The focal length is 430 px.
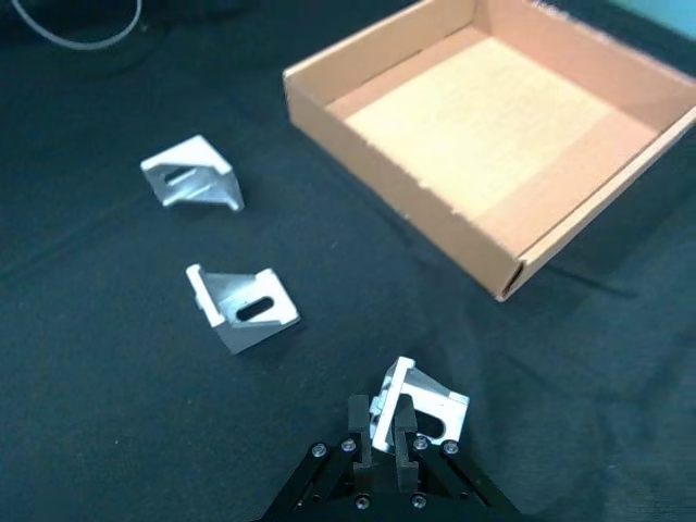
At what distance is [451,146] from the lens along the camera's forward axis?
0.30 meters

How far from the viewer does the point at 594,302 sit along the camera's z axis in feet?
0.79

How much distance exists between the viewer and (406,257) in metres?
0.26

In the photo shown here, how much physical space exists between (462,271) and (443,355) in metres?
0.05

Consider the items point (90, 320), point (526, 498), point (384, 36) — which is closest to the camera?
point (526, 498)

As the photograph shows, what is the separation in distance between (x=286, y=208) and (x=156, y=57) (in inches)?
7.99

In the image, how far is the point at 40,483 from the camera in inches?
7.71

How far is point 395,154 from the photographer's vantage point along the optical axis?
0.975 ft

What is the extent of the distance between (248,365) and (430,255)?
0.398 feet

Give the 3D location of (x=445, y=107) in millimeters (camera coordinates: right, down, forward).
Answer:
(74, -118, 324)

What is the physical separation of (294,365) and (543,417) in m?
0.13

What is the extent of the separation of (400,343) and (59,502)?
0.576ft

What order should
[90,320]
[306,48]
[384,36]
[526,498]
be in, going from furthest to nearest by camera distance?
[306,48], [384,36], [90,320], [526,498]

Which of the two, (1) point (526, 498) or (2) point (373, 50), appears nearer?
(1) point (526, 498)

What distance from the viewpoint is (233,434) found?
206 millimetres

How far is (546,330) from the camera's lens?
0.23 metres

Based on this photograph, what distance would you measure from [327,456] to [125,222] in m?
0.21

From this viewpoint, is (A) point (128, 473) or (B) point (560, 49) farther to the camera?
(B) point (560, 49)

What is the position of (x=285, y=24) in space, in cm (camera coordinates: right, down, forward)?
(-5.6, -21.4, 38.2)

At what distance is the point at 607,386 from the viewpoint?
21.7 cm

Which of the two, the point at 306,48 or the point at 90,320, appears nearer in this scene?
the point at 90,320

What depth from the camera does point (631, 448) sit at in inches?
7.96

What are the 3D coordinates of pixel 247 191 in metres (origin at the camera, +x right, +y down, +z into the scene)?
(-0.066, -0.046, 0.282)
